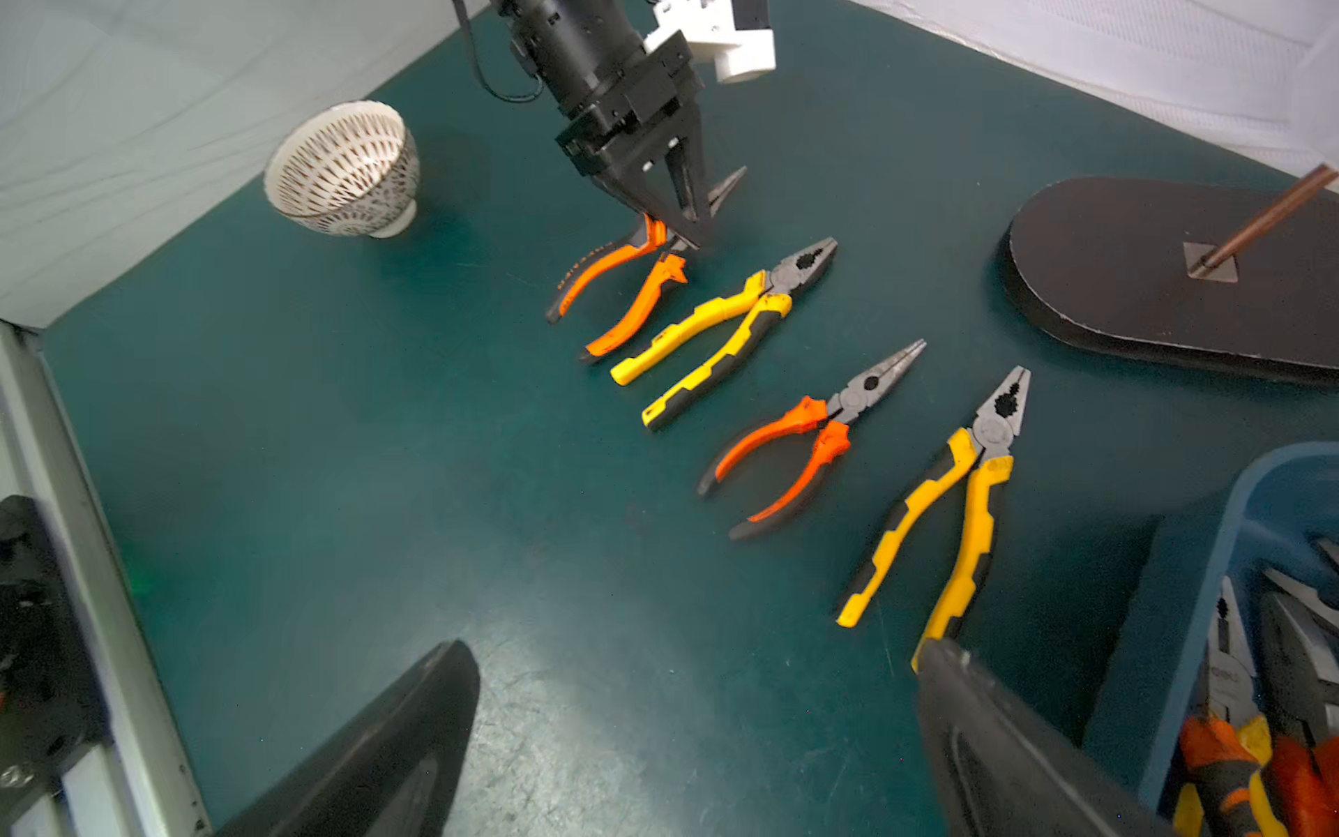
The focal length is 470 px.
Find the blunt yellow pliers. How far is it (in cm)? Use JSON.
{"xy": [694, 324], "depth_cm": 33.2}
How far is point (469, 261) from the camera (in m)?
0.396
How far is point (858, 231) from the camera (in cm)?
36.2
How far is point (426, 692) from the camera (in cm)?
8.1
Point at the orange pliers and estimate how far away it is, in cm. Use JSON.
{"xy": [652, 303], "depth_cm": 34.3}
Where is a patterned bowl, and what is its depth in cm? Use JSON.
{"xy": [344, 170], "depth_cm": 41.7}
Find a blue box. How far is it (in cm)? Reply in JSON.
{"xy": [1195, 579], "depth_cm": 19.6}
